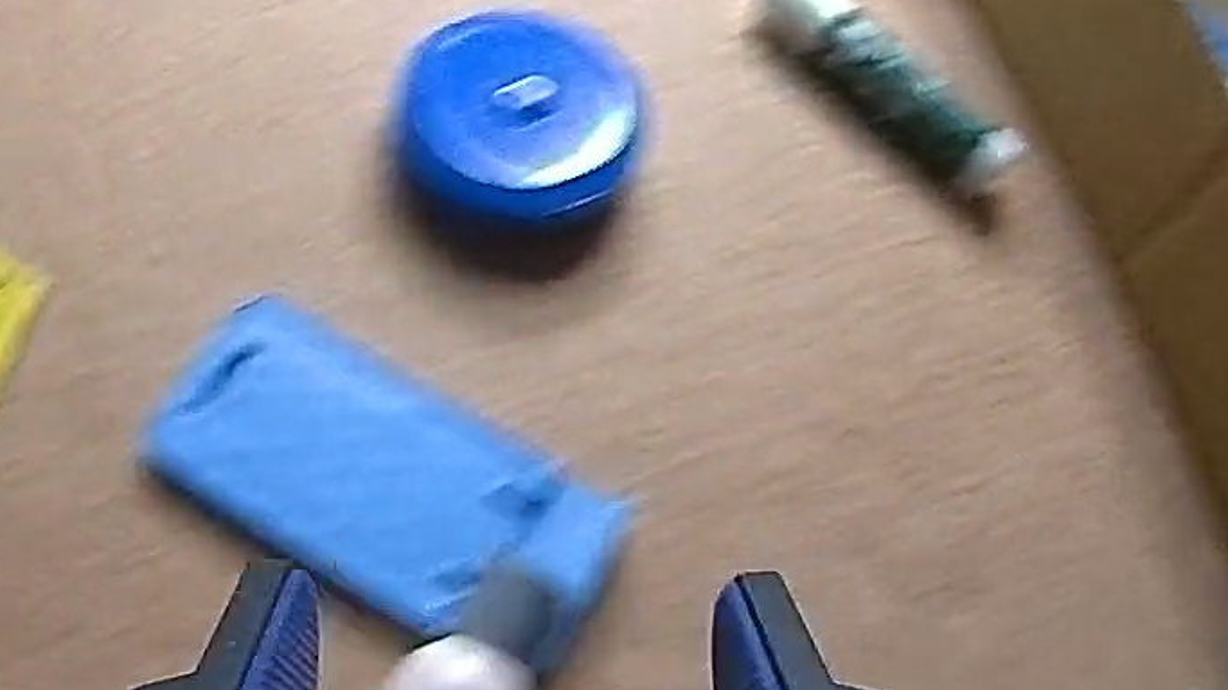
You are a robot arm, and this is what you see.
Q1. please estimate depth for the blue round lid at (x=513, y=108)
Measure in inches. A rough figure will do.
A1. 8 inches.

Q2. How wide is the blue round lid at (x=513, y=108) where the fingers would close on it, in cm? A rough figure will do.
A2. 5 centimetres.

